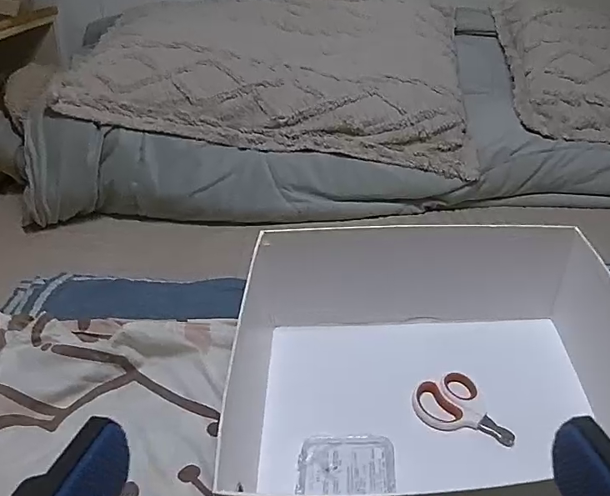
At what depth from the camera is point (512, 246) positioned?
0.459 metres

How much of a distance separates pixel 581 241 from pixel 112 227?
0.638 meters

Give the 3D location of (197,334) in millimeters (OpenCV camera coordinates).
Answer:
(-109, 86, 504)

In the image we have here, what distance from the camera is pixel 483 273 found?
478 mm

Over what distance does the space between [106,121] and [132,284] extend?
28.4 cm

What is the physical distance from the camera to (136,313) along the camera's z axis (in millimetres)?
539

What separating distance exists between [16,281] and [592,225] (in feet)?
2.833

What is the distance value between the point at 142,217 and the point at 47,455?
1.492ft

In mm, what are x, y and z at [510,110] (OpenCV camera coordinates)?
(363, -250, 842)

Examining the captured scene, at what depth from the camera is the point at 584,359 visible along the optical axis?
422 millimetres

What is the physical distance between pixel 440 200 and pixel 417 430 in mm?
453

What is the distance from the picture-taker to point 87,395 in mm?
448

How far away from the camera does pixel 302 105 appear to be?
0.778 m

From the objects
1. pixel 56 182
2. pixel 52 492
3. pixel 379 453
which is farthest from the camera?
pixel 56 182

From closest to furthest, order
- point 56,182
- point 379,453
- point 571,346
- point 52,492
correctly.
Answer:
point 52,492 → point 379,453 → point 571,346 → point 56,182

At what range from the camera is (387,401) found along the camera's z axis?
1.421ft

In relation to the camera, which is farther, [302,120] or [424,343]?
[302,120]

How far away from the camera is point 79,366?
0.457 metres

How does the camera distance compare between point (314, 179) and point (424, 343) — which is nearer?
point (424, 343)

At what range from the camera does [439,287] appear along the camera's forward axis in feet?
1.603

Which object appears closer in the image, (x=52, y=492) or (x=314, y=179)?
(x=52, y=492)

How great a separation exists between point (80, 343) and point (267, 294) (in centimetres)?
20.1

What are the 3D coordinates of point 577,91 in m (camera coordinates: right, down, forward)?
(0.476, -0.285, 0.787)
